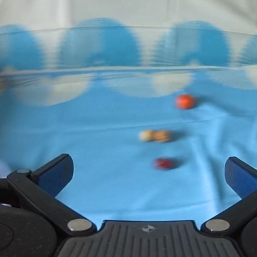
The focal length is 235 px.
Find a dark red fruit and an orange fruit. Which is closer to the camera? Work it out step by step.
Dark red fruit: at (164, 163), depth: about 40.2 cm
Orange fruit: at (185, 101), depth: about 54.2 cm
Depths: 40.2 < 54.2
Closer: dark red fruit
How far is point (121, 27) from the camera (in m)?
0.657
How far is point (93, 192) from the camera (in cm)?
36.0
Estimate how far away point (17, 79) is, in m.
0.652
